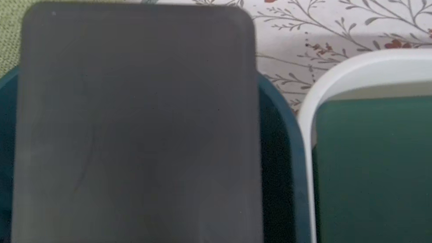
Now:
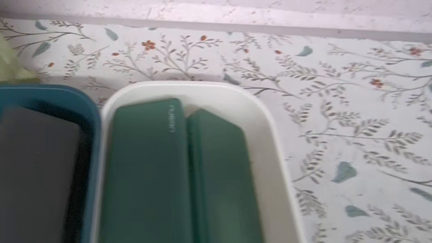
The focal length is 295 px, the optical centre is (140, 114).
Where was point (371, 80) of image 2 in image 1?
out of view
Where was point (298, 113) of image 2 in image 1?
out of view
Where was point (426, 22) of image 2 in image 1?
out of view
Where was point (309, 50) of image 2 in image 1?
out of view
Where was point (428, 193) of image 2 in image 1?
out of view
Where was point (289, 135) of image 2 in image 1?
out of view
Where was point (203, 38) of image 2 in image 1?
out of view
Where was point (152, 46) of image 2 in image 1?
out of view
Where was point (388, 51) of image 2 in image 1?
out of view
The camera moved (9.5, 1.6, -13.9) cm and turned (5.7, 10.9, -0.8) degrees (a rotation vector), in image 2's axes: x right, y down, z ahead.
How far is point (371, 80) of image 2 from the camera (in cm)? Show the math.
Same point in image 1: out of view, so can't triangulate
Depth: about 38.6 cm
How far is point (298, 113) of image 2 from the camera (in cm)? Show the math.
Same point in image 1: out of view, so can't triangulate
Depth: about 36.0 cm
